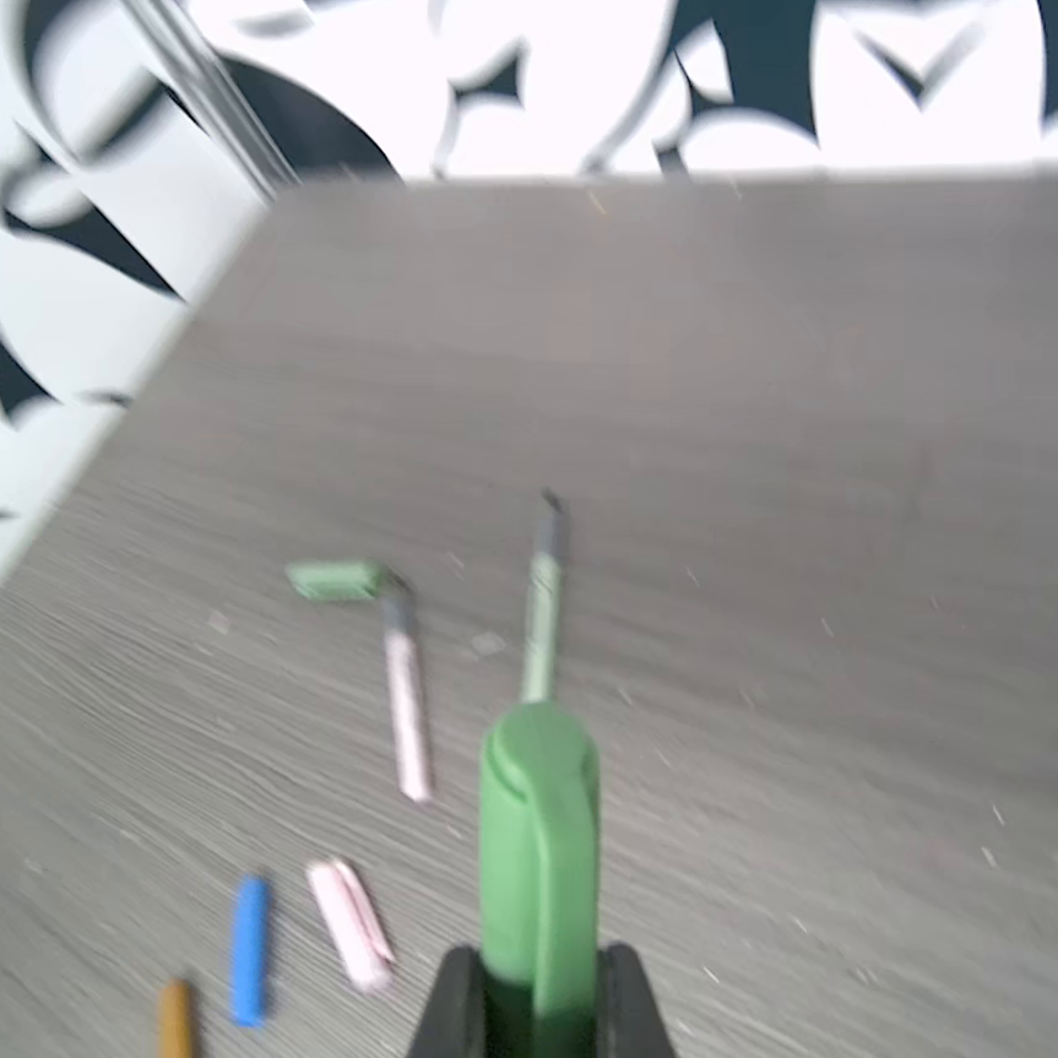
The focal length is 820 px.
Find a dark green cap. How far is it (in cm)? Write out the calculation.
Pixel: (541, 829)
Opposite edges: (486, 972), (596, 972)
Size in the image = 596 − 486 = 110 px
Physical size ≈ 1.1 cm
Distance from the camera = focal length × physical size ÷ size in the image = 820 × 1.1 ÷ 110 = 8.2 cm
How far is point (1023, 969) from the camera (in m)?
0.276
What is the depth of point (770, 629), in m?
0.370
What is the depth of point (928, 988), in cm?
28.3
